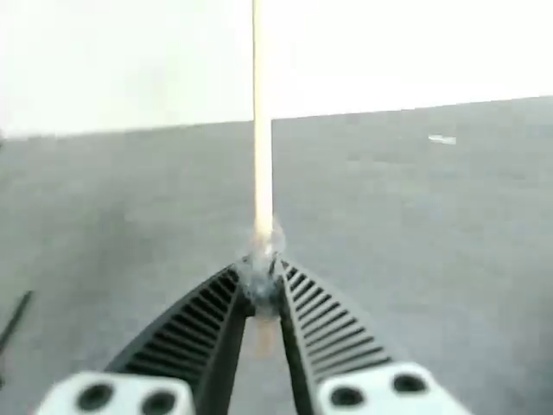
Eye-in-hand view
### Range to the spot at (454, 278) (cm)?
34.3cm

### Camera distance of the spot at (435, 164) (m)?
0.395m

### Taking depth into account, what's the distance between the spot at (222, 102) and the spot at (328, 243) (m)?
0.225m

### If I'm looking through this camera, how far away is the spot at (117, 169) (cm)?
46.8cm

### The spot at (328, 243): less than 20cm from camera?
no

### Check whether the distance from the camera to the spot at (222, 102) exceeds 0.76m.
no

